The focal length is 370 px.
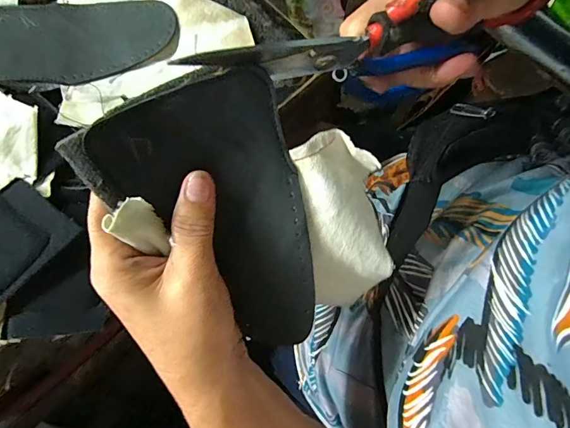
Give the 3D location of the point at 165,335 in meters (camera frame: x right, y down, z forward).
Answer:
(-0.058, 0.059, 0.179)

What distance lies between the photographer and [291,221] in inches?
7.98

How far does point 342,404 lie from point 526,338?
0.595 feet

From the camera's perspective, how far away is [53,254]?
10.05 inches

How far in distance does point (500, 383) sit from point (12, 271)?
0.305 metres

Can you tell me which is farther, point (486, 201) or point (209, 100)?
point (486, 201)

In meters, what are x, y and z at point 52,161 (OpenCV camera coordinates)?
(-0.172, -0.039, 0.274)

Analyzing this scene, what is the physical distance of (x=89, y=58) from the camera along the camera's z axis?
1.018 feet

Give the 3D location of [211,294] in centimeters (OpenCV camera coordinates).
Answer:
(-3.7, 4.0, 18.5)

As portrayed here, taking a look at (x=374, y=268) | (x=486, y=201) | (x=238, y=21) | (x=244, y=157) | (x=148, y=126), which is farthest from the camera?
(x=238, y=21)

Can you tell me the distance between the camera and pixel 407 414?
215 millimetres

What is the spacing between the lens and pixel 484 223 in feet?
0.880

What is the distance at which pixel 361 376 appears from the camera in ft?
0.997

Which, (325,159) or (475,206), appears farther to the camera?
(475,206)

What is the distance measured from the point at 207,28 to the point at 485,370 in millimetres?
318

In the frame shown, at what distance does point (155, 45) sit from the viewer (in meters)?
0.315

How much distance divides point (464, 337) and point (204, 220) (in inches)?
6.37

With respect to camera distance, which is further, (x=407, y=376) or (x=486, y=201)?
(x=486, y=201)

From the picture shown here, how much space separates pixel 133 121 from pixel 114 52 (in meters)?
0.189

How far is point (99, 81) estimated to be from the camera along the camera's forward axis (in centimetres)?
30.9

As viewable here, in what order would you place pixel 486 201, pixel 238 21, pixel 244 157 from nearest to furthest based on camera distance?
pixel 244 157
pixel 486 201
pixel 238 21

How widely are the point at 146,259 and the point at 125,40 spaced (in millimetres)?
224

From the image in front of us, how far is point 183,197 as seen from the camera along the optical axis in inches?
7.33
